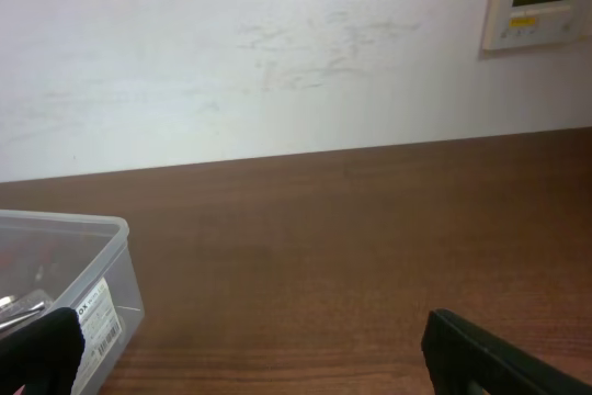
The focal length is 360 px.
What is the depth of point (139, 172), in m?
0.62
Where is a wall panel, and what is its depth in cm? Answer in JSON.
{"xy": [546, 22], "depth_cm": 49.0}
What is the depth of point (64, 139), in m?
0.61
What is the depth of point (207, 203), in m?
0.50
